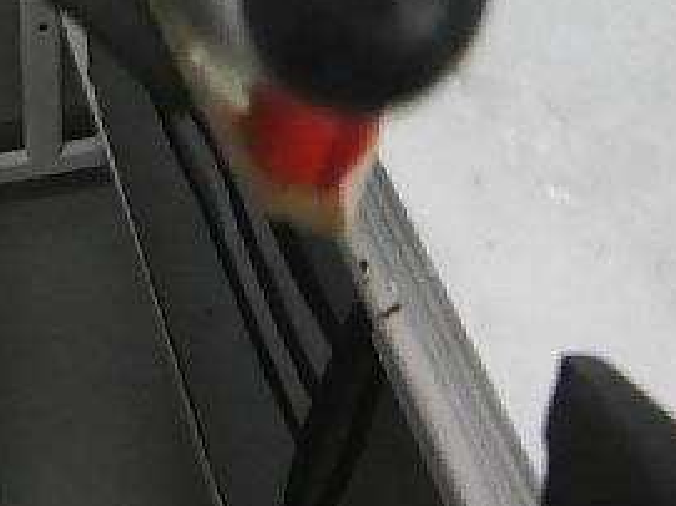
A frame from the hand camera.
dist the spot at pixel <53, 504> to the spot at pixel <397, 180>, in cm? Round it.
Close to 90 cm.
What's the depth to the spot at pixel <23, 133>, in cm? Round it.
123 cm from the camera.
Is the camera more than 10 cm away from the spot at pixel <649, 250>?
Yes
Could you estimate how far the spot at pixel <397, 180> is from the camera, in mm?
The depth is 307 mm.
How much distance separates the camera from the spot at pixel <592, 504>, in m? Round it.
0.10 m from the camera.
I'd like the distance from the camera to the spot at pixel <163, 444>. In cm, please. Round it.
The camera is 114 cm from the spot at pixel <163, 444>.
